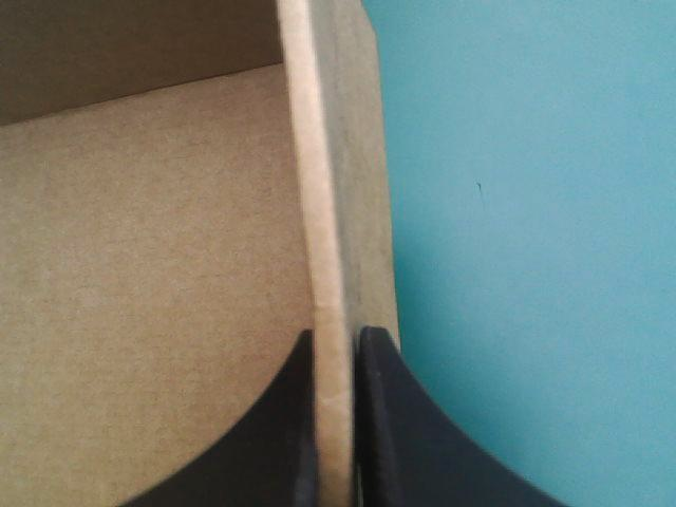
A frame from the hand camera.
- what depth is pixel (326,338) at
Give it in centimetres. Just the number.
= 9.0
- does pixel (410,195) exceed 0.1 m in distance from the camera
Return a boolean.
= True
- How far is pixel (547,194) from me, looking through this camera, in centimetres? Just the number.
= 30.6
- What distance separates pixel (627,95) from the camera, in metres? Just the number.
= 0.311
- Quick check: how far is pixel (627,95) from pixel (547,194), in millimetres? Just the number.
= 77
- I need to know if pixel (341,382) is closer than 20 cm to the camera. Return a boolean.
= True
